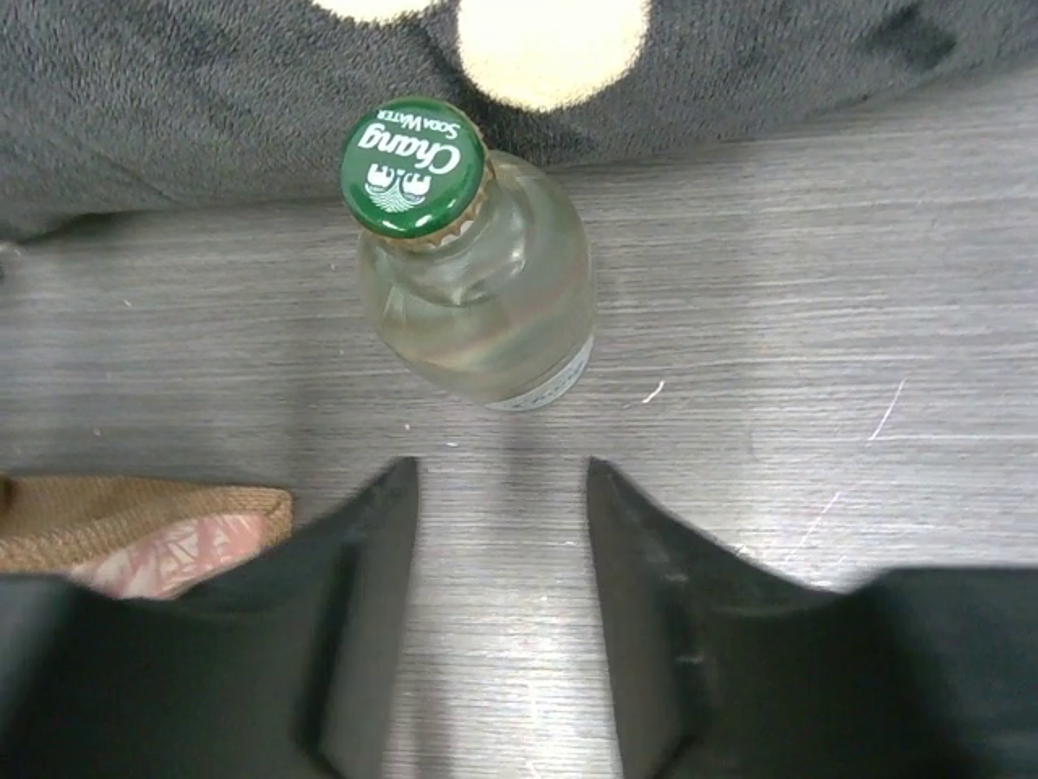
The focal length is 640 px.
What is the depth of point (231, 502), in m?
0.267
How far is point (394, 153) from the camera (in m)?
0.111
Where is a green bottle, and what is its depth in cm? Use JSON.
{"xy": [477, 271], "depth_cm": 13.2}
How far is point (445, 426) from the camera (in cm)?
27.7
